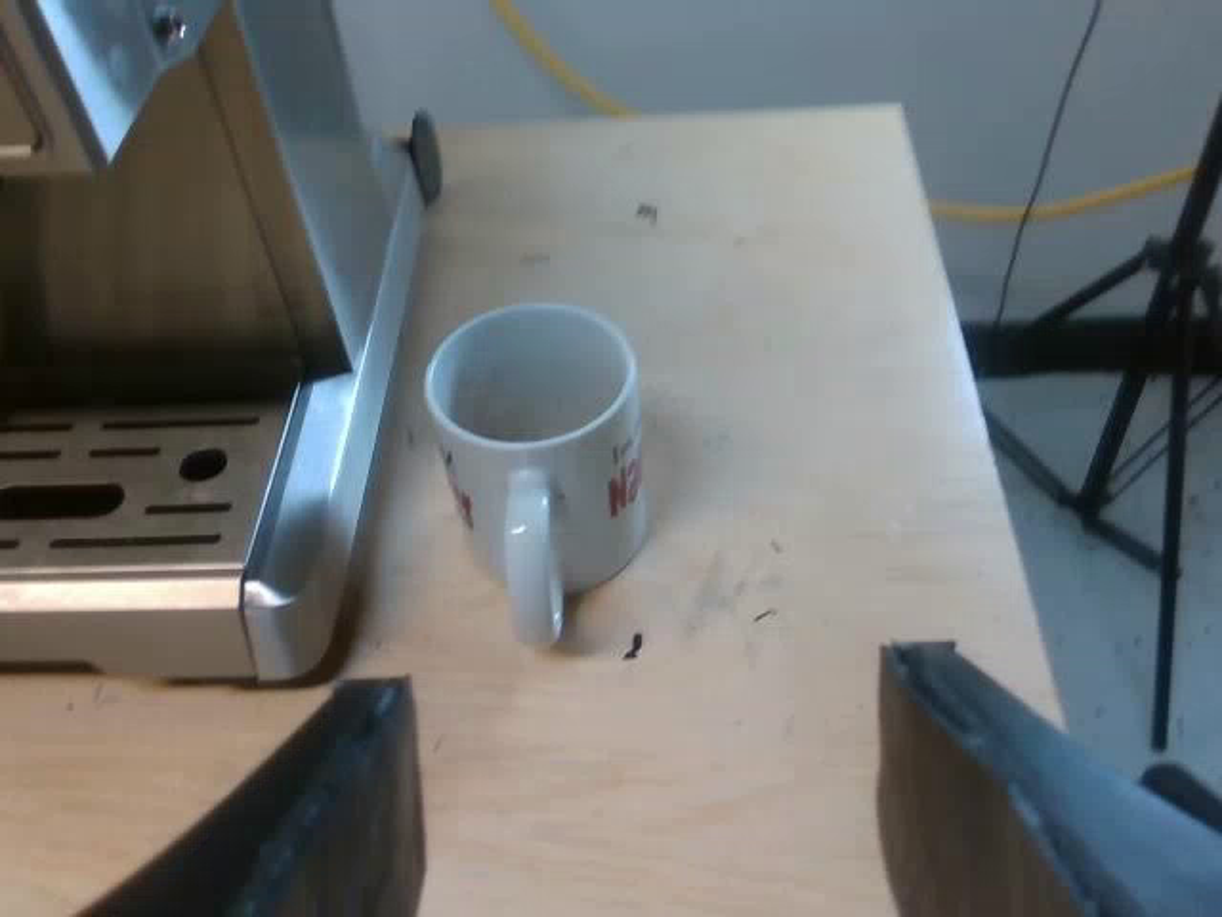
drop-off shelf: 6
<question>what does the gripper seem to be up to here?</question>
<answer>it looks like it's getting ready to pick up the mug next to the coffee machine.</answer>
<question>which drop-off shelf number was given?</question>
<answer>shelf 6</answer>
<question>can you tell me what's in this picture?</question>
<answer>a white mug with red lettering sits on a light wooden table beside a metal coffee machine, with gripper fingers in the foreground and a black stand off to the right.</answer>
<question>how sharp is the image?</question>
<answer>it's a bit soft and blurry overall, with fairly dim, cool light.</answer>
<question>Can I get the width of the white mug at pixel (545, 444)? Answer in inches. Round it. Tell me briefly.</question>
<answer>The white mug at pixel (545, 444): about 3 in.</answer>
